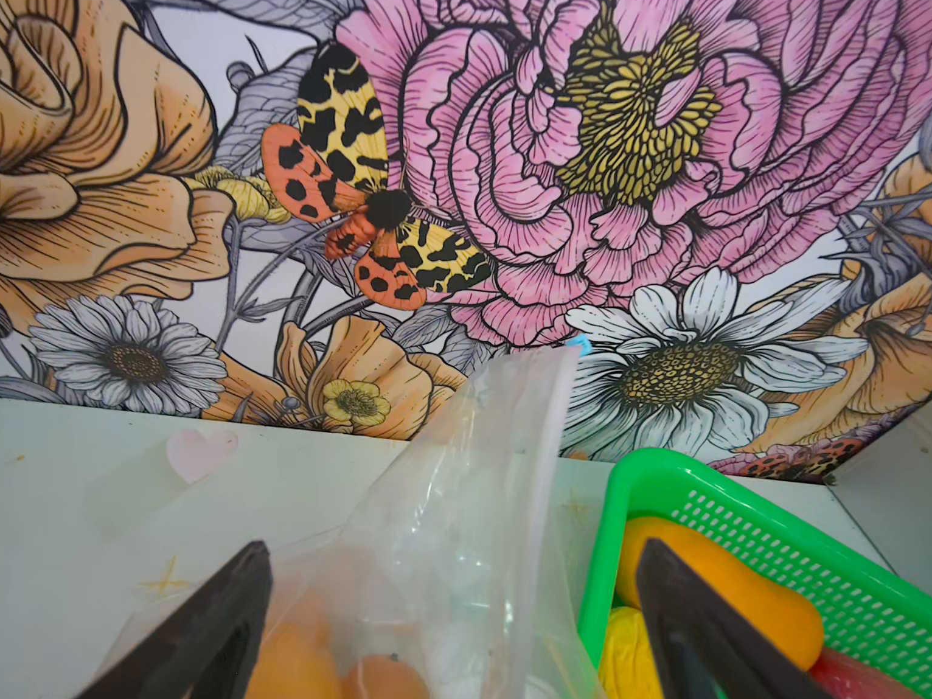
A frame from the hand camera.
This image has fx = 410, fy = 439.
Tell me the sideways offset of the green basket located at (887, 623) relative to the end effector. Right by 32.0 cm.
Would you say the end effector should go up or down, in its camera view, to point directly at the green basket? Down.
